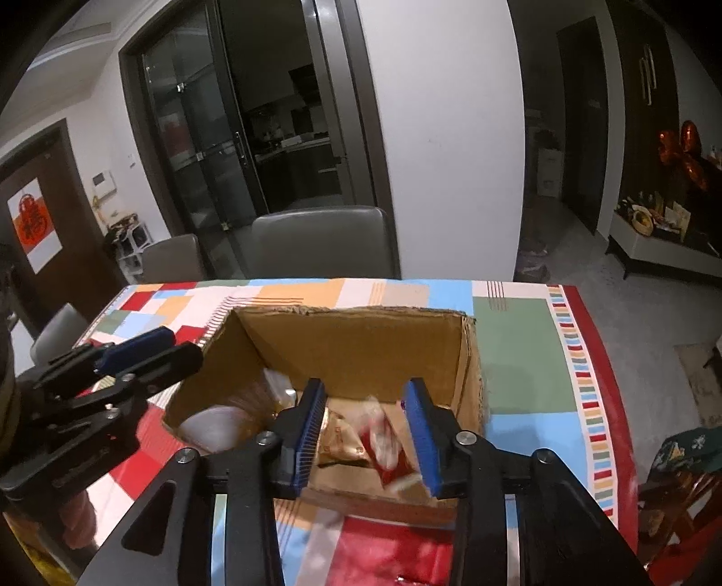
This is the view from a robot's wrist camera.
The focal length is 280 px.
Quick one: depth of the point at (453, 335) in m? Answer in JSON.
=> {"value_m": 0.23}
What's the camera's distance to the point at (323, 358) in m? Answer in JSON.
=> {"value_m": 0.28}
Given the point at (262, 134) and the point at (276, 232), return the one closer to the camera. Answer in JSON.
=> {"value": "point at (276, 232)"}
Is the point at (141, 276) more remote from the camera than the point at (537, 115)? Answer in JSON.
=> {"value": false}
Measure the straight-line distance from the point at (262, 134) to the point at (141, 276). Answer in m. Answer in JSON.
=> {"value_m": 2.54}
